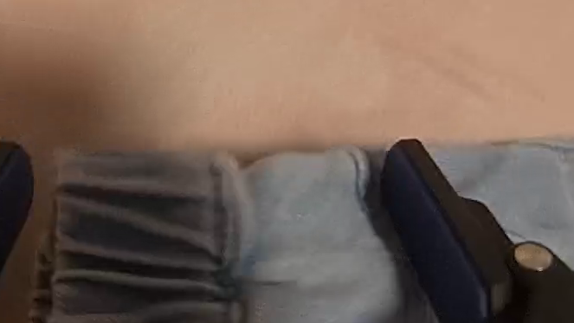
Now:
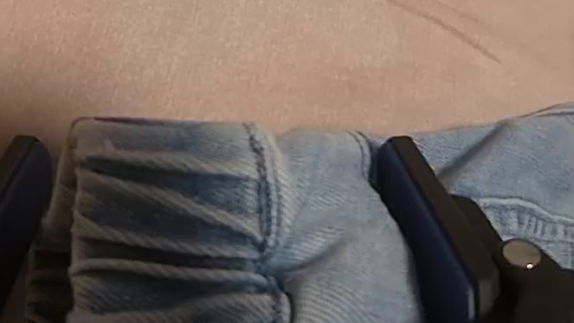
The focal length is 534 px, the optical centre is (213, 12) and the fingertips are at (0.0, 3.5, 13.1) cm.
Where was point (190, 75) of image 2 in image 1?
[183, 119]
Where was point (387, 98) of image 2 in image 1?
[372, 136]
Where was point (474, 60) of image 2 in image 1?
[465, 99]
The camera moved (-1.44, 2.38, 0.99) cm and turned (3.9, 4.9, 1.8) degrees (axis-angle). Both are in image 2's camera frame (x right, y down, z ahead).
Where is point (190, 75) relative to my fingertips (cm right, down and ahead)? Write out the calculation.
In image 1: (183, 119)
Lens distortion: small
Corrected for the turn = (183, 119) rotated by (-3.9, -4.9, -1.8) degrees = (140, 160)
Disparity in y = 160 - 75 = 85 px
Pixels from centre = 160 - 12 = 148 px
Depth = (focal length * move down - pixels from centre * move ahead) / disparity = (534 * 2.38 - 148 * 0.99) / 85 = (1270.92 - 146.52) / 85 = 1124.4 / 85 = 13.2 cm
Right of the camera = (x - centre x) * depth / focal length = (190 - 213) * 13.2 / 534 = -0.6 cm
Down from the camera = (y - centre y) * depth / focal length = (75 - 12) * 13.2 / 534 = 1.6 cm
From the fingertips = (right, down, depth) - fingertips = (-0.6, 1.6, 13.2) - (0.0, 3.5, 13.1) = (-0.6, -1.9, 0.1) cm
If I closed now, would that point be between the fingertips? maybe
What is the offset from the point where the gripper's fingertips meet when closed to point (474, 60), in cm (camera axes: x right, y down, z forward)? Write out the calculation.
In image 1: (465, 99)
Lens distortion: significant, but it mostly cancels in the depth
Corrected for the turn = (465, 99) rotated by (-3.9, -4.9, -1.8) degrees = (417, 126)
Disparity in y = 126 - 60 = 66 px
Pixels from centre = 126 - 12 = 114 px
Depth = (focal length * move down - pixels from centre * move ahead) / disparity = (534 * 2.38 - 114 * 0.99) / 66 = (1270.92 - 112.86) / 66 = 1158.06 / 66 = 17.5 cm
Right of the camera: about 9.3 cm
Down from the camera: about 1.7 cm
From the fingertips = (right, down, depth) - fingertips = (9.3, 1.7, 17.5) - (0.0, 3.5, 13.1) = (9.3, -1.8, 4.4) cm
If I closed now, would that point be between the fingertips? no
